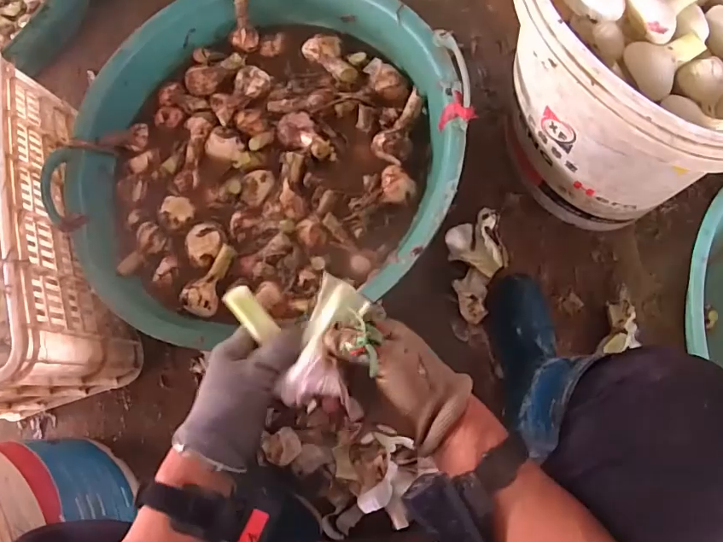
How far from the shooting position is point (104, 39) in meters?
0.95

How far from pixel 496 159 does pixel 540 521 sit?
0.54 m

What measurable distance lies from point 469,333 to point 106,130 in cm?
59.4

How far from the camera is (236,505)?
1.179 feet

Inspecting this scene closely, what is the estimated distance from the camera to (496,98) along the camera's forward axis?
754 millimetres

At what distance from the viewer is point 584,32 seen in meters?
0.44

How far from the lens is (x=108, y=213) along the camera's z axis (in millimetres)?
676

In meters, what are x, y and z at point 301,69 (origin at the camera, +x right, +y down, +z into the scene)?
(-0.073, -0.288, 0.711)

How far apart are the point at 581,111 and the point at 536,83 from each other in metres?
0.08

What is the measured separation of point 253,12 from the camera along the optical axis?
0.71 m

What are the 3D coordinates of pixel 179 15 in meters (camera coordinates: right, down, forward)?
(-0.241, -0.387, 0.681)

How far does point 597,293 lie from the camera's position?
68.4 cm

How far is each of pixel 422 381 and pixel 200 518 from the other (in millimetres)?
185

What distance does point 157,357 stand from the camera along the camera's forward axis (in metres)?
0.77

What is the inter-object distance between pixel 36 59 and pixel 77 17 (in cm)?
13.5

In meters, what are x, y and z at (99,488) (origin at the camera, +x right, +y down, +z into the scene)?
(-0.348, 0.291, 0.602)

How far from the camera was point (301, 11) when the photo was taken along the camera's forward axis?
2.301ft
